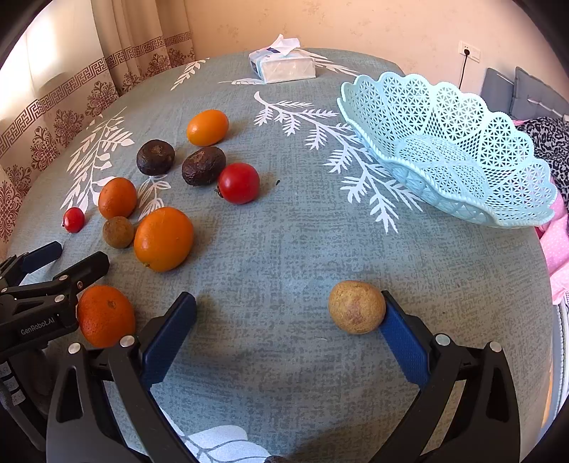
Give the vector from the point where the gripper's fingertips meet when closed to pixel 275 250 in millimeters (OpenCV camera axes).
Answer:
(-5, -27, 1)

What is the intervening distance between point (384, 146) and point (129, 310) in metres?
0.237

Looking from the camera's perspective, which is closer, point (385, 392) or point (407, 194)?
point (385, 392)

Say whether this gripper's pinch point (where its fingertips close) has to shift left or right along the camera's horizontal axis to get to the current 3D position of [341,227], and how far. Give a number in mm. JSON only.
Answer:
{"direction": "right", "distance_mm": 37}

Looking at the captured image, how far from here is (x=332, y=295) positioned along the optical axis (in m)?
0.098

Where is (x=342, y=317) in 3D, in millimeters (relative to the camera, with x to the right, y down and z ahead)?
(27, 37, 89)

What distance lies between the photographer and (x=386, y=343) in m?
0.092

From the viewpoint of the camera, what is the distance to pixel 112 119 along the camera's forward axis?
321mm

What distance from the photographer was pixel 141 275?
125 mm

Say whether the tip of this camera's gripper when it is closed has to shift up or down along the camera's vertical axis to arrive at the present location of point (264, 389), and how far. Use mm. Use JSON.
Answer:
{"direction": "down", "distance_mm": 37}

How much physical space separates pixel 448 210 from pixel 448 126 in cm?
16.7

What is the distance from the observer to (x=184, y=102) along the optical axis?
29.3 cm

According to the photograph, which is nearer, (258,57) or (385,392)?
(385,392)

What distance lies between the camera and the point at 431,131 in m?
0.187

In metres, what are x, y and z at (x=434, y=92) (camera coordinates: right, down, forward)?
(0.182, -0.168, 0.171)

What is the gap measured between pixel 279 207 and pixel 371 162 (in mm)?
94

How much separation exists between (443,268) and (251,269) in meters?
0.123

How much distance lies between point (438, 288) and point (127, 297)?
0.650 feet

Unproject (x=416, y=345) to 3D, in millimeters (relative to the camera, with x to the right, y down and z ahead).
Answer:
(50, 41, 62)

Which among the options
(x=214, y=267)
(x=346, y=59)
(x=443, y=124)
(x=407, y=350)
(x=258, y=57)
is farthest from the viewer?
(x=346, y=59)

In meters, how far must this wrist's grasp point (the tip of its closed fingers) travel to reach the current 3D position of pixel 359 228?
0.064

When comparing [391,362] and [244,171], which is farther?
[244,171]

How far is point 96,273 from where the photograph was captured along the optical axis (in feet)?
0.379

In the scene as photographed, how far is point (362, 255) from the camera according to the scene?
124mm

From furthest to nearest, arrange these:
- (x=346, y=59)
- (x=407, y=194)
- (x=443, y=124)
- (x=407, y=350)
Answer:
(x=346, y=59)
(x=443, y=124)
(x=407, y=194)
(x=407, y=350)

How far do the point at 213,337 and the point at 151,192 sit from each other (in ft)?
0.475

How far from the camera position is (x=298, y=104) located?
243 millimetres
